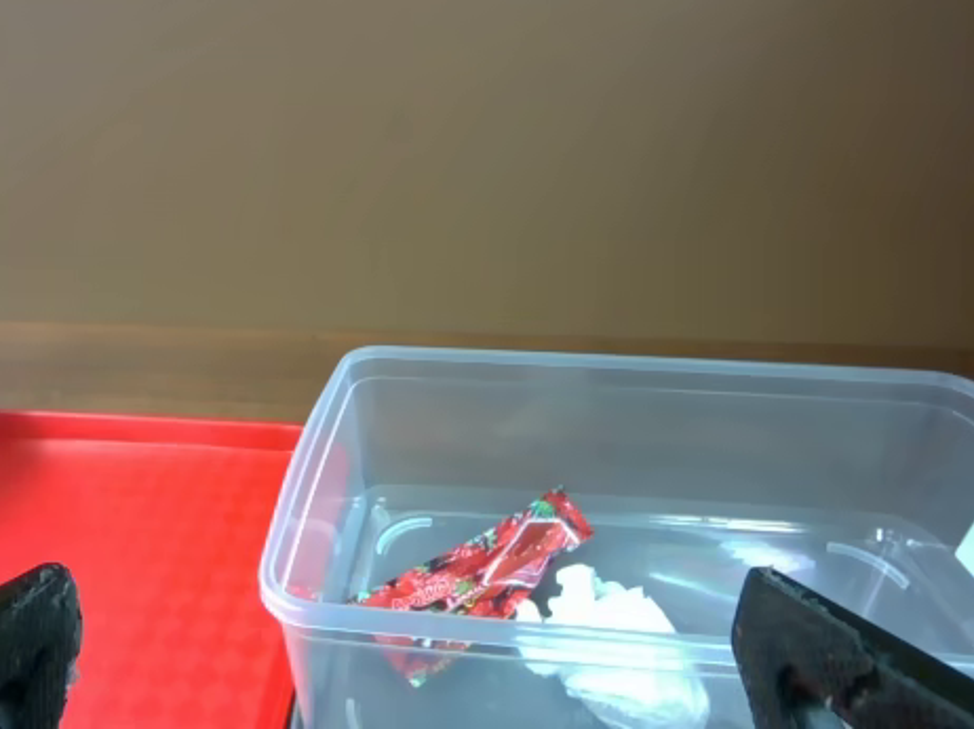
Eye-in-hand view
Prompt: left or right of the jaws: the red wrapper
Format: JSON
Response: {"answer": "right"}

Prompt: What is the depth value of the red wrapper? [centimeters] A rough figure will do. Format: JSON
Response: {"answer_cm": 32}

